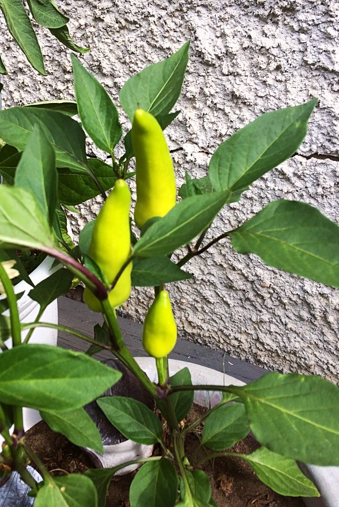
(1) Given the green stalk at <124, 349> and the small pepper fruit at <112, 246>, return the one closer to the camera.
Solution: The small pepper fruit.
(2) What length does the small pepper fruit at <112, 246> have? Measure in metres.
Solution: 0.070m.
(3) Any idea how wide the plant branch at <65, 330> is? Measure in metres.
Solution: 0.003m.
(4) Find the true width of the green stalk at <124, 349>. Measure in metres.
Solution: 0.009m.
